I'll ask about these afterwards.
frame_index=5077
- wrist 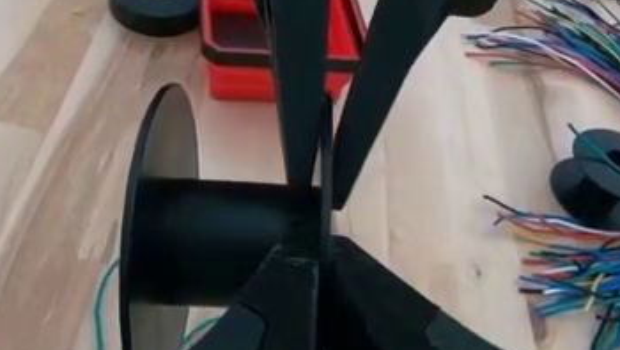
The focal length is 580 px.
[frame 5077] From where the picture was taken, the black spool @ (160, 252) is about 11.7 centimeters away.
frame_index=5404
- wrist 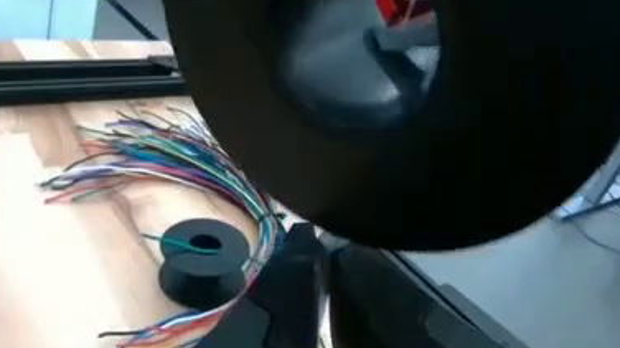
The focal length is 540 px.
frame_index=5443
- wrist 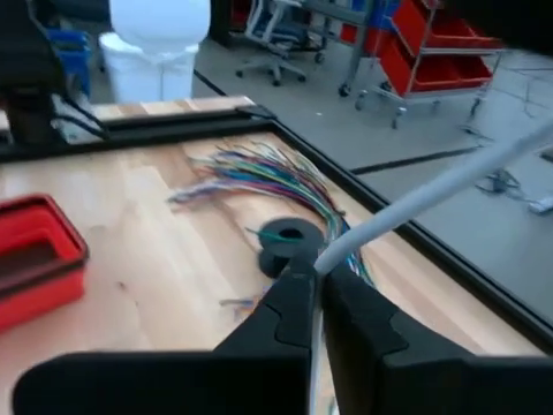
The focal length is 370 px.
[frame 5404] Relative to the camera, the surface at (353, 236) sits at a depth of 9.1 centimeters.
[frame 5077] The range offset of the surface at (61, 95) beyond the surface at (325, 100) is 25.6 centimeters.
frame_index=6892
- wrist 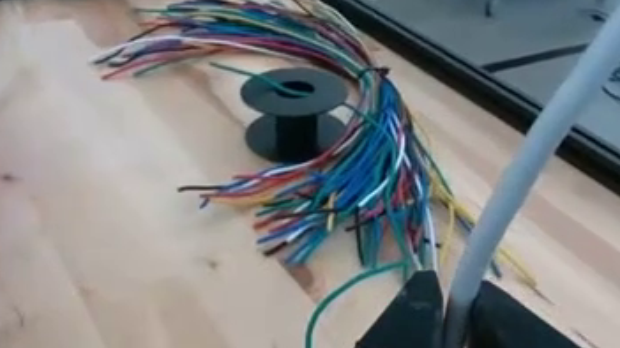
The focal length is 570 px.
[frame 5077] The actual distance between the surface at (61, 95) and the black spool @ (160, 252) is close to 29.5 centimeters.
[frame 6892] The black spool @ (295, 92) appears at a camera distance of 37.2 centimeters.
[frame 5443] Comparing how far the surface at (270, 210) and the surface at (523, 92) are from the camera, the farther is the surface at (523, 92).
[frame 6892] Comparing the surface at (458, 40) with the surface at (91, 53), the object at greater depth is the surface at (458, 40).
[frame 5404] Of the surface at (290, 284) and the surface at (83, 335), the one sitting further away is the surface at (83, 335).
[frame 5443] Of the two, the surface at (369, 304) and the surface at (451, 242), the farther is the surface at (451, 242).
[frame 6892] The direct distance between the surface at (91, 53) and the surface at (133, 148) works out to 14.0 centimeters.
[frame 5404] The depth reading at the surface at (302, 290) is 7.7 centimeters.
